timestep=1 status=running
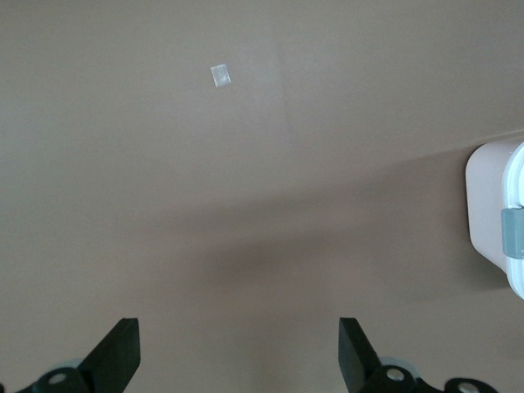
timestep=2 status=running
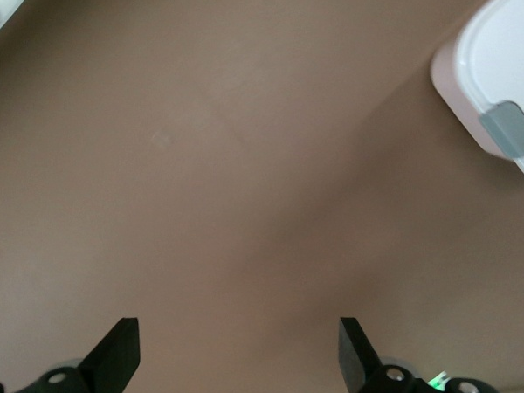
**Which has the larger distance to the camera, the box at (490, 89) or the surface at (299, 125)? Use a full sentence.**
From the camera's viewpoint, the farther of the box at (490, 89) and the surface at (299, 125) is the surface at (299, 125).

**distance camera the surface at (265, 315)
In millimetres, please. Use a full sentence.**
Along the camera's viewing axis, the surface at (265, 315) is 601 mm out.

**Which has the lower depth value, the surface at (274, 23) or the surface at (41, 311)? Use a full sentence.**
Measured from the camera, the closer of the surface at (274, 23) and the surface at (41, 311) is the surface at (274, 23).

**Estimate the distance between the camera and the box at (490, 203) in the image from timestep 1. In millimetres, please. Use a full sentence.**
From where the picture was taken, the box at (490, 203) in the image from timestep 1 is about 465 mm away.

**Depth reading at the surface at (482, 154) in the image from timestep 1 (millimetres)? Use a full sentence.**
The z-distance from the camera to the surface at (482, 154) in the image from timestep 1 is 504 mm.

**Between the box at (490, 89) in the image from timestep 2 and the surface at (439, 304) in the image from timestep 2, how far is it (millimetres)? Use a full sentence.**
The segment joining the surface at (439, 304) in the image from timestep 2 and the box at (490, 89) in the image from timestep 2 has a length of 382 mm.

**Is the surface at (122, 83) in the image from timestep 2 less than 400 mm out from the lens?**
No

